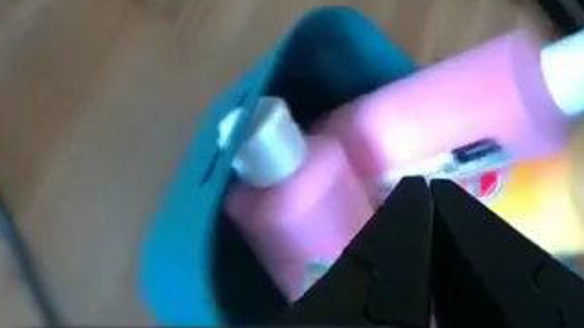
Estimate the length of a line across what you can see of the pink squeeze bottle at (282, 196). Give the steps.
Physical size ≈ 5.0 cm
Edges: (244, 237), (335, 141)
Size in pixels = √((335 − 244)² + (237 − 141)²) = 132 px
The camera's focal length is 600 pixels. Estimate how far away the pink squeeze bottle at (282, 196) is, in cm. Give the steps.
Depth = focal length × physical size / size in pixels = 600 × 5.0 / 132 = 22.7 cm
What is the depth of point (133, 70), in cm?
26.2
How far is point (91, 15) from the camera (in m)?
0.254
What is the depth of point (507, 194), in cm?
24.1
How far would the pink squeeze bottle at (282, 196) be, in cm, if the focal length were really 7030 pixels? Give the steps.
Depth = focal length × physical size / size in pixels = 7030 × 5.0 / 132 = 266.3 cm
